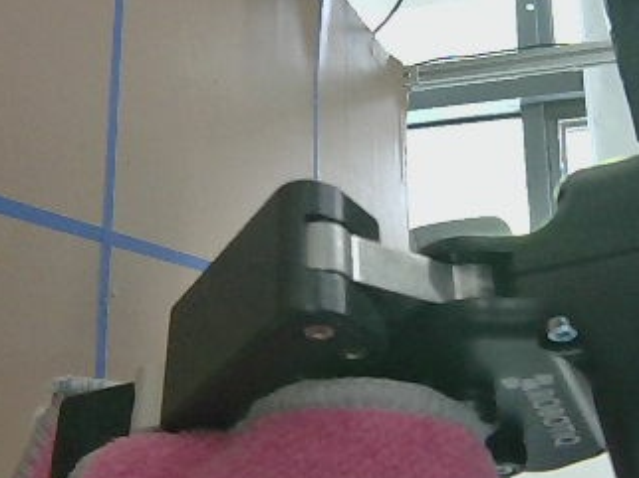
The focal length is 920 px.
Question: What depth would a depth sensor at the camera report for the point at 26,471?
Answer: approximately 18.9 centimeters

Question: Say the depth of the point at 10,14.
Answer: approximately 54.7 centimeters

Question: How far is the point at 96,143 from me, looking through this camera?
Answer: approximately 62.1 centimeters

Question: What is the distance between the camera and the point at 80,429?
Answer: approximately 18.7 centimeters

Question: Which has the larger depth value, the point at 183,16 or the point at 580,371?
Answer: the point at 183,16

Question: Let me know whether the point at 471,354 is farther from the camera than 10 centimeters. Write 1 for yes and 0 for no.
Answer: 1

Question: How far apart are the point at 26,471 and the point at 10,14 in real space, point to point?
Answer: approximately 41.9 centimeters

